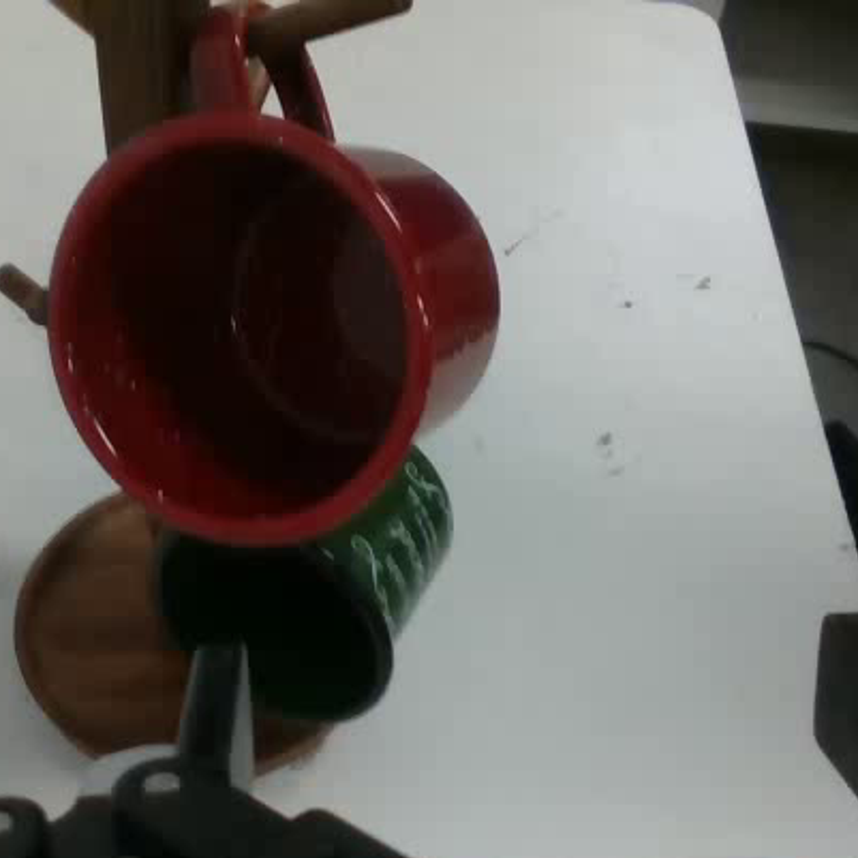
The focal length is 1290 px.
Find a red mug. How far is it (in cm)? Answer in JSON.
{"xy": [277, 294], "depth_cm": 38.6}
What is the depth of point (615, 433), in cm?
62.1
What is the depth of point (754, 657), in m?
0.542
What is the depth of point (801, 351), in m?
0.665
